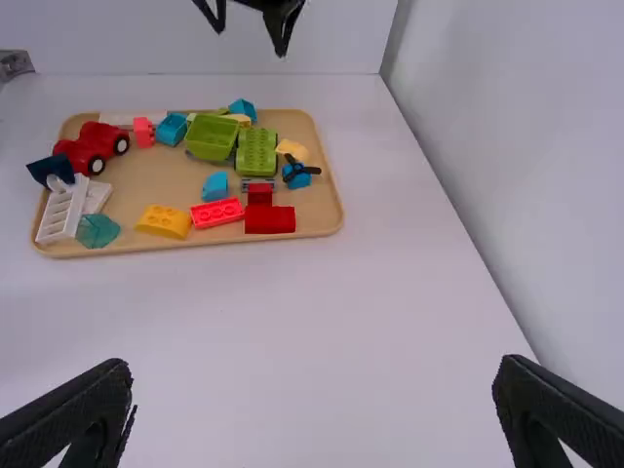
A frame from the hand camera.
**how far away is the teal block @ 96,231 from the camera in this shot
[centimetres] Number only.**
44.5

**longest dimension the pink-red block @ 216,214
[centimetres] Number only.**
6.6

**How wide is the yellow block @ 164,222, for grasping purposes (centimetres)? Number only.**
3.6

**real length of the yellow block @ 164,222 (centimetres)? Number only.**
5.9

